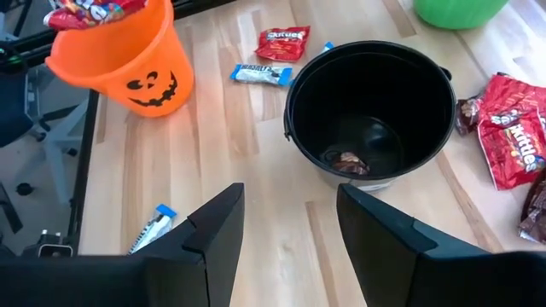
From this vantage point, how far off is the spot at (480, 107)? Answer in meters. Depth: 0.321 meters.
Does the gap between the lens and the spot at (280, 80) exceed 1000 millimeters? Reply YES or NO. NO
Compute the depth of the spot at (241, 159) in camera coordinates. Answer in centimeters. It's roughly 38.4 centimeters from the lens.
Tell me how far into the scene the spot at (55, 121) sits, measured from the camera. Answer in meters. I'd say 1.692 meters.
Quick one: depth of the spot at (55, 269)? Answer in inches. It's 1.4 inches away.
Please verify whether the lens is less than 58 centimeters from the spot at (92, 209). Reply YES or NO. YES
